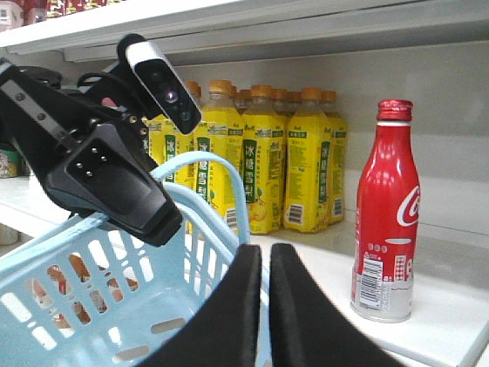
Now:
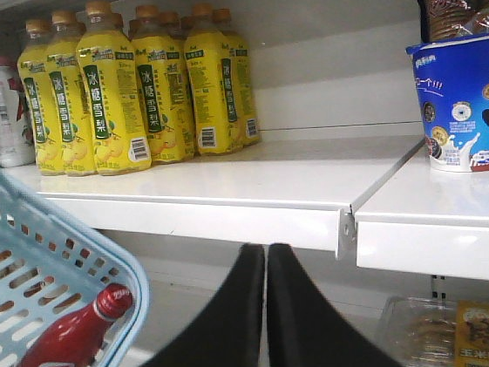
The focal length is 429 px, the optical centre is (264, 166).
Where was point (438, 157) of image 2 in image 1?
out of view
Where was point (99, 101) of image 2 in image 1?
[205, 171]
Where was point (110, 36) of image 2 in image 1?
[226, 113]
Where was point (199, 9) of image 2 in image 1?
[309, 92]
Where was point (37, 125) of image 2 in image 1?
hidden
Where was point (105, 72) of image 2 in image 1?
[215, 146]
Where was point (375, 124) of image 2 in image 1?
[471, 232]
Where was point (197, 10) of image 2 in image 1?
[307, 92]
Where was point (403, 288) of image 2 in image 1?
out of view
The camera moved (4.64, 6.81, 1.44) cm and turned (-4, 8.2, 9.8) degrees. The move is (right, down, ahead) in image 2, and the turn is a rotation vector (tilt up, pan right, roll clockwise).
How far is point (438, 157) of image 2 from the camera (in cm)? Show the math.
Same point in image 1: out of view, so can't triangulate
Depth by eye: about 37.7 cm
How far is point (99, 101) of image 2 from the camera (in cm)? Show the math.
Same point in image 1: (205, 171)
Lens distortion: small
With the camera's turn undone = (205, 171) rotated by (4, -8.2, -9.8) degrees = (140, 156)
Disparity in y = 156 - 101 = 55 px
Pixels from centre = 156 - 166 = -10 px
Depth = (focal length * move down - pixels from centre * move ahead) / disparity = (429 * 6.81 - (-10) * 1.44) / 55 = (2921.49 - (-14.4)) / 55 = 2935.89 / 55 = 53.4 cm
